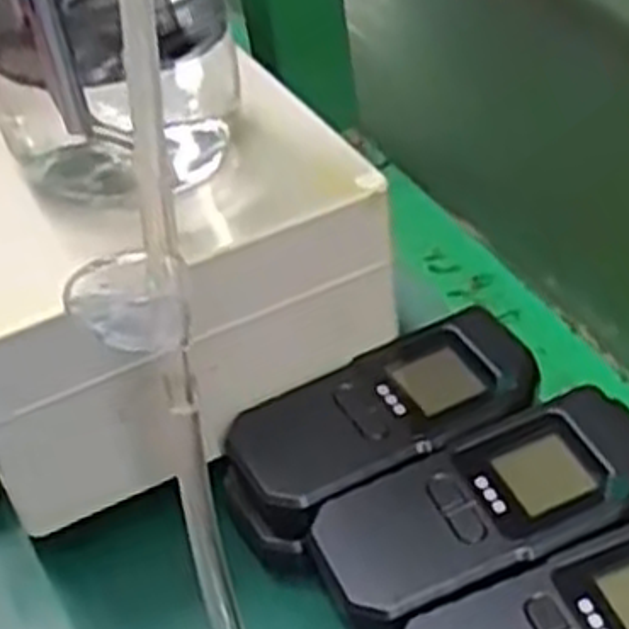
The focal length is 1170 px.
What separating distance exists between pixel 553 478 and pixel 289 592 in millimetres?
103

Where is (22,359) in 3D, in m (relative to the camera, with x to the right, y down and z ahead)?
(-0.092, 0.015, 0.377)

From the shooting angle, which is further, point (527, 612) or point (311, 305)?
point (311, 305)

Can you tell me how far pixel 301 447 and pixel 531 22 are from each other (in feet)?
1.842

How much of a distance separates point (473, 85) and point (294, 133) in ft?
1.730

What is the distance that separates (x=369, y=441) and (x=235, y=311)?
65 mm

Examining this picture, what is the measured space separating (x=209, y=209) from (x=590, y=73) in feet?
2.004

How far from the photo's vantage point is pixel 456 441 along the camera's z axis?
1.335ft

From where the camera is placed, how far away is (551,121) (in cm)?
99.8

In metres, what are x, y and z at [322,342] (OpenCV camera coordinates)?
(0.003, 0.011, 0.435)

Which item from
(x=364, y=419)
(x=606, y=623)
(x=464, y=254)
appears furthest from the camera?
(x=464, y=254)

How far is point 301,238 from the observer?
0.408 metres

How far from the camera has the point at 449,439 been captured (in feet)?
1.339

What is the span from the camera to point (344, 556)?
37.5 cm

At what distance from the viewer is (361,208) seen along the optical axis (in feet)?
1.362

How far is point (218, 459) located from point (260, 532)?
3.7 centimetres

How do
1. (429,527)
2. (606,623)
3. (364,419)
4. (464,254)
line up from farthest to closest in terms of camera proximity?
(464,254) → (364,419) → (429,527) → (606,623)

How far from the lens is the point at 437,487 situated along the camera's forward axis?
0.390 metres

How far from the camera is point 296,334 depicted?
0.427m

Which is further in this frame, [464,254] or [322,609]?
[464,254]

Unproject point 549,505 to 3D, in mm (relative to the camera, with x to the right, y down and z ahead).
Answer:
(78, 63, 378)

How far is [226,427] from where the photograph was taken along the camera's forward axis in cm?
43.8

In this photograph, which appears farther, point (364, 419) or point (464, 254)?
point (464, 254)
